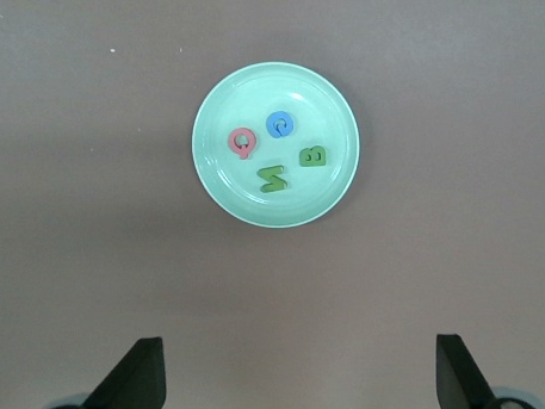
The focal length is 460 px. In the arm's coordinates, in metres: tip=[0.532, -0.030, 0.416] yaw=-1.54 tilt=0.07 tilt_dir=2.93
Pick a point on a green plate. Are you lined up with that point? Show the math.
Green plate: at (276, 137)
Spot straight below the gripper: (324, 162)
Gap right in the image ≈ -0.058 m
Gap up in the image ≈ 0.031 m
Image right, in the arm's axes = (cos(yaw), sin(yaw)) = (cos(-1.54), sin(-1.54)) = (0.031, -1.000)
Image up, in the arm's axes = (-sin(yaw), cos(yaw)) = (1.000, 0.031)
Move = gap right × image right + gap up × image up = -0.058 × (0.031, -1.000) + 0.031 × (1.000, 0.031) = (0.029, 0.059) m
Goal = tip + move = (0.532, -0.030) + (0.029, 0.059) = (0.561, 0.029) m
Length of the move = √(0.029² + 0.059²) = 0.066 m
Lined up (within 0.02 m)? 0.066 ≥ 0.02, so no
